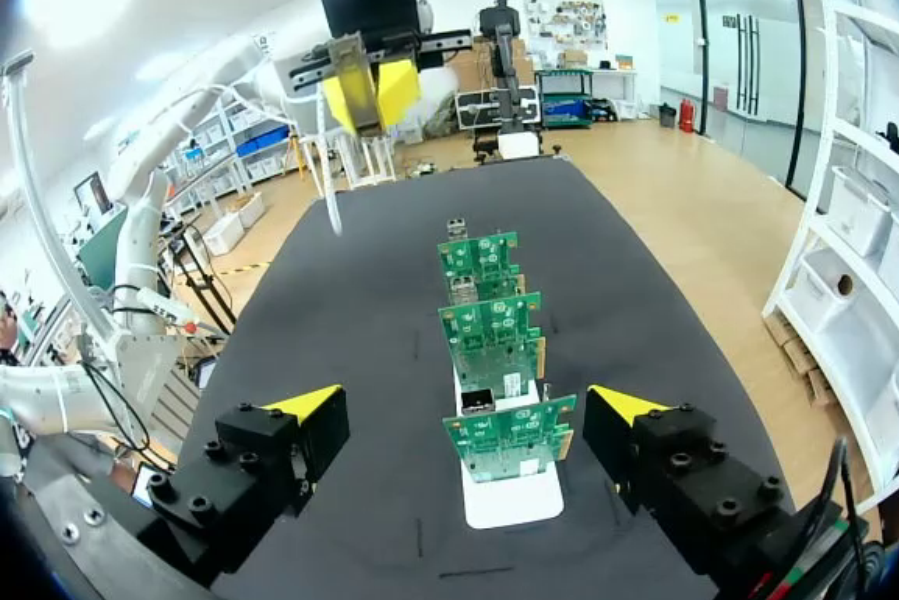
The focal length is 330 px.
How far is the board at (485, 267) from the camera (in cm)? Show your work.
True size ≈ 5.8 cm
Edges: (444, 274), (512, 263)
Apparent size = √((512 − 444)² + (274 − 263)²) = 69 px
Depth = focal length × true size ÷ apparent size = 330 × 5.8 ÷ 69 = 27.7 cm
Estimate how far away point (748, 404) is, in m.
0.233
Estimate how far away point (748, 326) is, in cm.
108.9
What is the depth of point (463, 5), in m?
2.852
